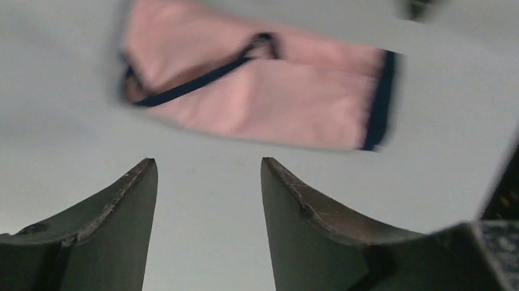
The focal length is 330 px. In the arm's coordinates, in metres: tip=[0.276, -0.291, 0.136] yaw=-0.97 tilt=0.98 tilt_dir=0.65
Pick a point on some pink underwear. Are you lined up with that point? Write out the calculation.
Pink underwear: at (241, 78)
Spot straight below the gripper: (222, 164)
Offset right in the image ≈ 0.017 m
Offset up in the image ≈ 0.071 m
Image right, in the arm's axes = (cos(yaw), sin(yaw)) = (cos(-0.97), sin(-0.97)) = (0.565, -0.825)
Image up, in the arm's axes = (-sin(yaw), cos(yaw)) = (0.825, 0.565)
Move = offset right × image right + offset up × image up = 0.017 × (0.565, -0.825) + 0.071 × (0.825, 0.565) = (0.068, 0.026) m
Target = tip + move = (0.276, -0.291) + (0.068, 0.026) = (0.344, -0.265) m
Distance to move = √(0.068² + 0.026²) = 0.073 m
Lined up (within 0.02 m)? 0.073 ≥ 0.02, so no
